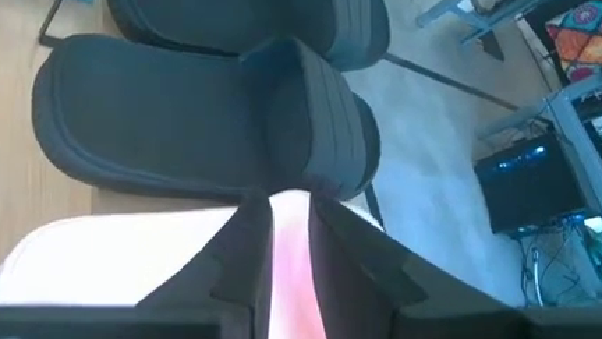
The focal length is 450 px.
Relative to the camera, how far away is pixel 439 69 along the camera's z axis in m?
3.20

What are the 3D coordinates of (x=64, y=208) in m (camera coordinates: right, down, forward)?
(-0.188, 0.032, 0.345)

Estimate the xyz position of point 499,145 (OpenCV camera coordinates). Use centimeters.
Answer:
(126.1, -15.8, 307.9)

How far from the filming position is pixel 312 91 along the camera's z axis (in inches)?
10.23

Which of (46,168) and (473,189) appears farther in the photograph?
(473,189)

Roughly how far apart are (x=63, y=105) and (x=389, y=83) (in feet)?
8.49

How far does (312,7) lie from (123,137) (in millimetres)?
159

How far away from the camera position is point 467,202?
2719 mm

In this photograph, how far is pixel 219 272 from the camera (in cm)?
6.6

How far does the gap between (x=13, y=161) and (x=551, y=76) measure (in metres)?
5.34

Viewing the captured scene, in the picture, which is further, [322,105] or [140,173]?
[322,105]

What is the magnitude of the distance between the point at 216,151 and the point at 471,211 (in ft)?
8.74

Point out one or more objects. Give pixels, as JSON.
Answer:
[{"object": "pink slides", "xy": [124, 261]}]

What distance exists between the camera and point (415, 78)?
9.562ft

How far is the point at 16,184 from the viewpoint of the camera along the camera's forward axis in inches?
12.77

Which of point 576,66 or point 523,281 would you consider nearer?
point 523,281

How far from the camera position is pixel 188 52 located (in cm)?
26.6

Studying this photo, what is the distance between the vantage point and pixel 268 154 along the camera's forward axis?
26.5 centimetres
